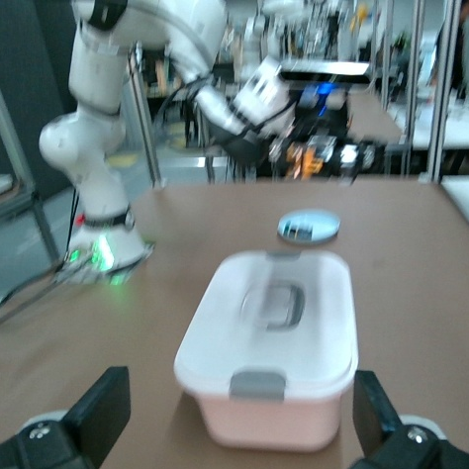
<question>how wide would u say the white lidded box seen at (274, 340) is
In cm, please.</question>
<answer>23.7 centimetres</answer>
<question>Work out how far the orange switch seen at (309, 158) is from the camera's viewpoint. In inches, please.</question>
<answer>19.8 inches</answer>
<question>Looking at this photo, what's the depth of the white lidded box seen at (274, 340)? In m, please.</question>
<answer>0.515 metres</answer>
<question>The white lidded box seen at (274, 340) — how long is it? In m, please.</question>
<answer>0.332 metres</answer>
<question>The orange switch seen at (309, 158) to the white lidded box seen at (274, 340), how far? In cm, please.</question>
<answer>24.7 centimetres</answer>
